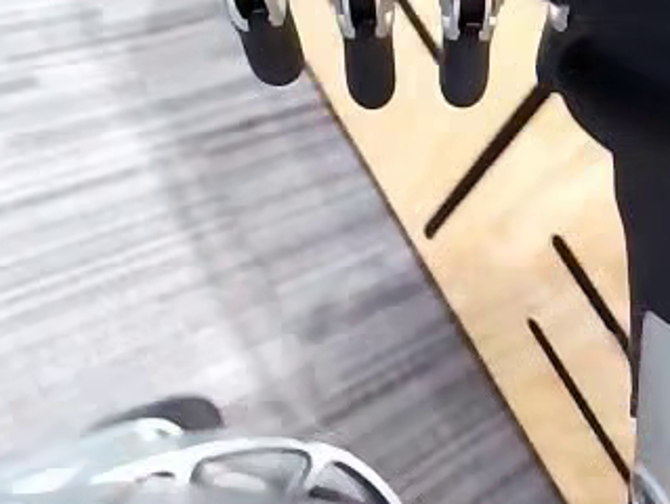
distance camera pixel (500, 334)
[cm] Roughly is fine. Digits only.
53

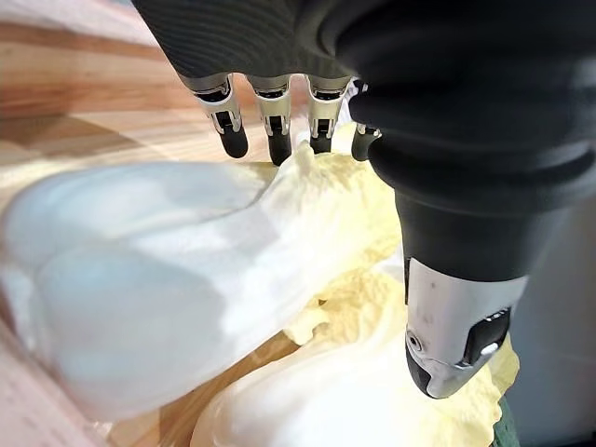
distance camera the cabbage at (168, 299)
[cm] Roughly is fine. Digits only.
8

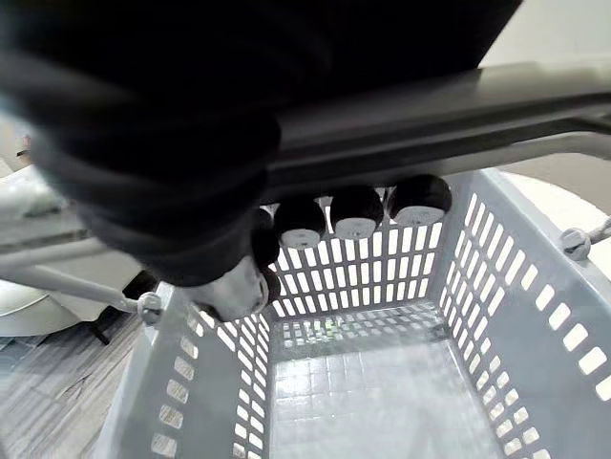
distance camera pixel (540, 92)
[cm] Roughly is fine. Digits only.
6

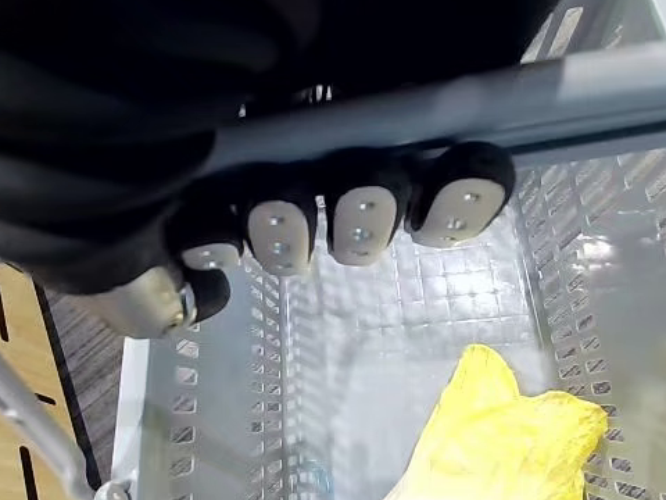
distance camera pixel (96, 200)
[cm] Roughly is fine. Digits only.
5

